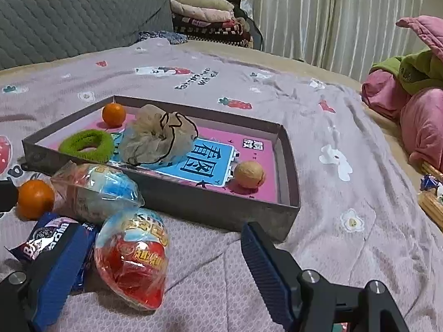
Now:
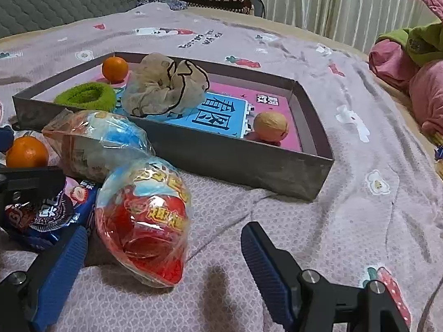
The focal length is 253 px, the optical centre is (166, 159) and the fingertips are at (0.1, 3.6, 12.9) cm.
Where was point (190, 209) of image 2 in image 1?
[170, 250]
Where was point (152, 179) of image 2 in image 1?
[138, 228]
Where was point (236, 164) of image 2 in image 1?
[214, 211]
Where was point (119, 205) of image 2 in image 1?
[112, 247]
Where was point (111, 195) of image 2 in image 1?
[107, 239]
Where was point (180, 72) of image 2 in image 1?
[171, 123]
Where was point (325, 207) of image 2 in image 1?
[291, 248]
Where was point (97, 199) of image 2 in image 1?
[96, 241]
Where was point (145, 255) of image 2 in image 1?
[132, 285]
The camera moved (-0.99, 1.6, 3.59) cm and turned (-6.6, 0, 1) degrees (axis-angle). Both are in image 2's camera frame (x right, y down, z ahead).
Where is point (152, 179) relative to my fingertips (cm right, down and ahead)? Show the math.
Match in image 1: (138, 228)
Lens distortion: too large to triangulate
Depth ≈ 12.3 cm
Right of the camera = (x - centre x) * depth / focal length = (152 - 166) * 12.3 / 253 = -0.7 cm
Down from the camera = (y - centre y) * depth / focal length = (179 - 159) * 12.3 / 253 = 1.0 cm
Offset = (right, down, depth) - fingertips = (-0.7, 1.0, 12.3) - (0.1, 3.6, 12.9) = (-0.8, -2.6, -0.6) cm
If I closed now, would that point be between the fingertips? no
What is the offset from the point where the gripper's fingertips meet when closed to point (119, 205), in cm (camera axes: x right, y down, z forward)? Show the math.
Match in image 1: (112, 247)
Lens distortion: too large to triangulate
Depth ≈ 11.5 cm
Right of the camera = (x - centre x) * depth / focal length = (119 - 166) * 11.5 / 253 = -2.1 cm
Down from the camera = (y - centre y) * depth / focal length = (205 - 159) * 11.5 / 253 = 2.1 cm
Offset = (right, down, depth) - fingertips = (-2.1, 2.1, 11.5) - (0.1, 3.6, 12.9) = (-2.2, -1.5, -1.4) cm
If I closed now, would that point be between the fingertips? maybe
